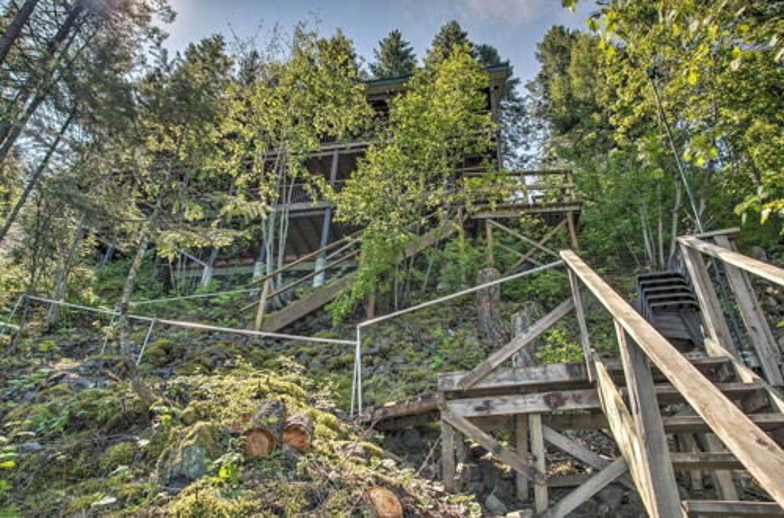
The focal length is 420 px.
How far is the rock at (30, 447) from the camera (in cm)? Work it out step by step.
Opposite edges: (18, 448), (42, 446)
True span ≈ 19.7 cm
Span in pixels = √((42 − 18)² + (448 − 446)²) = 24 px
Depth = focal length × true span ÷ span in pixels = 420 × 19.7 ÷ 24 = 344.8 cm
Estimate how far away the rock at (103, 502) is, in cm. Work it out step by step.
Opposite edges: (90, 504), (116, 498)
True span ≈ 15.3 cm
Span in pixels = √((116 − 90)² + (504 − 498)²) = 27 px
Depth = focal length × true span ÷ span in pixels = 420 × 15.3 ÷ 27 = 238.0 cm
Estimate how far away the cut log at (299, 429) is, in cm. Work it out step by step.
Opposite edges: (301, 412), (301, 450)
True span ≈ 28.8 cm
Span in pixels = 450 − 412 = 38 px
Depth = focal length × true span ÷ span in pixels = 420 × 28.8 ÷ 38 = 318.3 cm
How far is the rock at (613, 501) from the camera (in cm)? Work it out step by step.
Opposite edges: (611, 485), (611, 513)
True span ≈ 25.6 cm
Span in pixels = 513 − 485 = 28 px
Depth = focal length × true span ÷ span in pixels = 420 × 25.6 ÷ 28 = 384.0 cm
